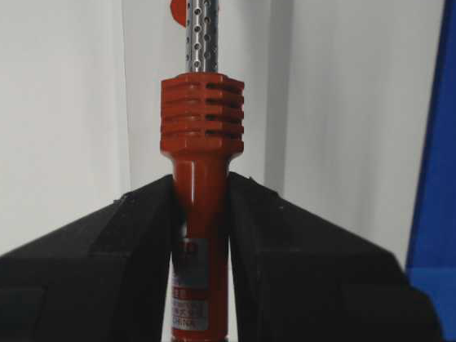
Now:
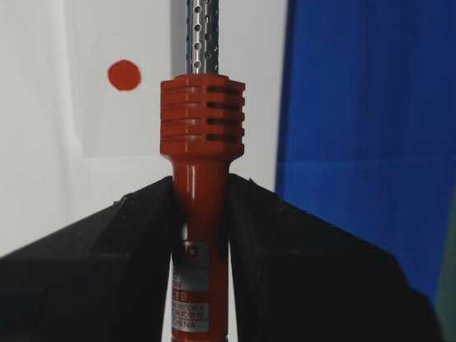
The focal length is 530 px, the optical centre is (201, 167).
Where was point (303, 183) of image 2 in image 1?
[437, 297]
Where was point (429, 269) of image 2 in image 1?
out of view
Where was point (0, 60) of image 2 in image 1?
[23, 130]
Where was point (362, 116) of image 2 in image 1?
out of view
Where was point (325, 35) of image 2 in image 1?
out of view
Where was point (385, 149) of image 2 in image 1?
out of view
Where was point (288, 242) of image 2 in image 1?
on the gripper
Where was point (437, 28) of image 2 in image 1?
out of view
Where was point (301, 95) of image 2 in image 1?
[447, 180]
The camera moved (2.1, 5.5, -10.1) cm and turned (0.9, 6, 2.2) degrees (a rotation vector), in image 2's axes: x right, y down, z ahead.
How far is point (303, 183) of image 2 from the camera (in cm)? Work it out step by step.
In image 1: (437, 297)
Lens distortion: small
With the camera's turn undone = (437, 297) rotated by (-0.9, -6, -2.2) degrees = (379, 293)
Parallax in y = 293 − 183 = 110 px
Pixels from centre = 293 − 167 = 126 px
Depth = (focal length × move down − pixels from centre × move ahead) / parallax = (530 × 5.5 − 126 × (-10.1)) / 110 = (2915 − (-1272.6)) / 110 = 4187.6 / 110 = 38.1 cm
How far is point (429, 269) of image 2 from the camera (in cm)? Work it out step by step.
In image 1: out of view, so can't triangulate
Depth by eye ≈ 42.6 cm
